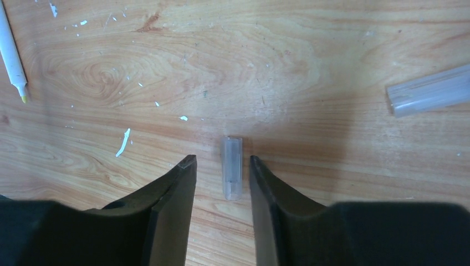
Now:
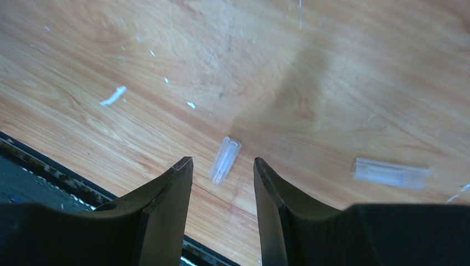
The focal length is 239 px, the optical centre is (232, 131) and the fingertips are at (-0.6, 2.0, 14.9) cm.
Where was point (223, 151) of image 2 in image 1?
[227, 155]
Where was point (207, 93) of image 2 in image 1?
[193, 98]
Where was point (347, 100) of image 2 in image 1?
[331, 26]
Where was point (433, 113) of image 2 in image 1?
out of view
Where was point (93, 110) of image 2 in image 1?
[112, 164]
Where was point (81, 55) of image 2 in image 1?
[95, 116]
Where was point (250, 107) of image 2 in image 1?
[235, 92]
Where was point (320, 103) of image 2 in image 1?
[303, 48]
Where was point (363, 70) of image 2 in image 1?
out of view
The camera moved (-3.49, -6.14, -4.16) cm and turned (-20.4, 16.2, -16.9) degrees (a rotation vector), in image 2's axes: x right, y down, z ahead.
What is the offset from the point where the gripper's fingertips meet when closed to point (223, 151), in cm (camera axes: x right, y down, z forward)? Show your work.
In image 1: (227, 155)
Lens distortion: small
With the camera's turn undone = (227, 155) rotated by (20.4, -16.2, 16.9) degrees = (162, 55)
Shift in y = 55 - 151 = -96 px
Pixels from centre = 55 - 131 = -76 px
Depth = (focal length · move down - pixels from centre · move ahead) / shift = (239 · (-6.14) - (-76) · (-4.16)) / (-96) = (-1467.46 - 316.16) / (-96) = -1783.62 / (-96) = 18.6 cm
Right of the camera = (x - centre x) · depth / focal length = (223 - 232) · 18.6 / 239 = -0.7 cm
Down from the camera = (y - centre y) · depth / focal length = (151 - 131) · 18.6 / 239 = 1.6 cm
From the fingertips = (right, down, depth) - fingertips = (-0.7, 1.6, 18.6) - (-0.6, 2.0, 14.9) = (-0.1, -0.4, 3.7) cm
If I closed now, would that point be between the fingertips? no
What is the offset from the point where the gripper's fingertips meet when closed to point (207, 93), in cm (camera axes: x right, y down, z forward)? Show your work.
In image 1: (193, 98)
Lens distortion: small
With the camera's turn undone = (193, 98) rotated by (20.4, -16.2, 16.9) degrees = (136, -29)
Shift in y = -29 - 93 = -122 px
Pixels from centre = -29 - 131 = -160 px
Depth = (focal length · move down - pixels from centre · move ahead) / shift = (239 · (-6.14) - (-160) · (-4.16)) / (-122) = (-1467.46 - 665.6) / (-122) = -2133.06 / (-122) = 17.5 cm
Right of the camera = (x - centre x) · depth / focal length = (207 - 232) · 17.5 / 239 = -1.8 cm
Down from the camera = (y - centre y) · depth / focal length = (93 - 131) · 17.5 / 239 = -2.8 cm
From the fingertips = (right, down, depth) - fingertips = (-1.8, -2.8, 17.5) - (-0.6, 2.0, 14.9) = (-1.2, -4.8, 2.6) cm
If I closed now, would that point be between the fingertips? no
